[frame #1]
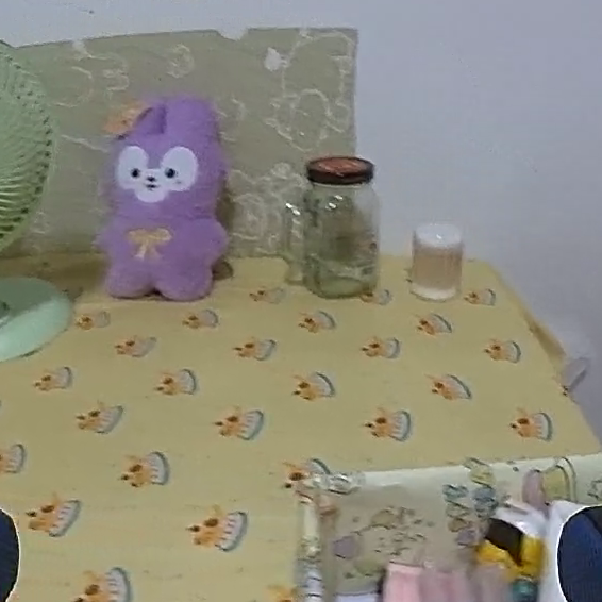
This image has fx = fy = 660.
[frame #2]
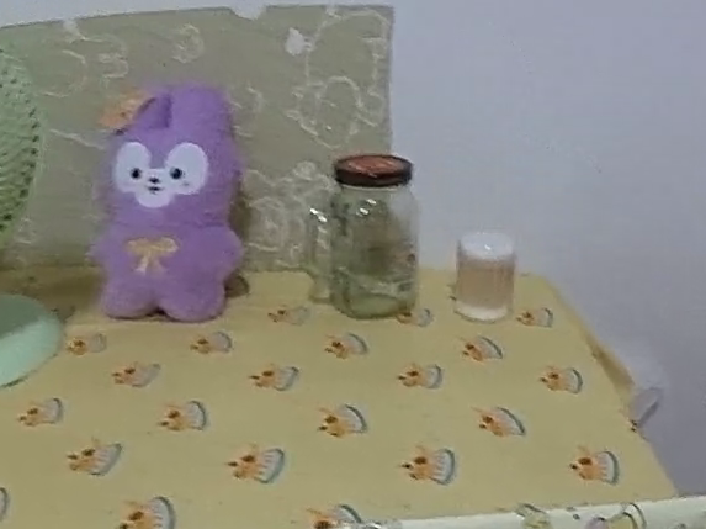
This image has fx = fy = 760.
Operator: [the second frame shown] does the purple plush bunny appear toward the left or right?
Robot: left
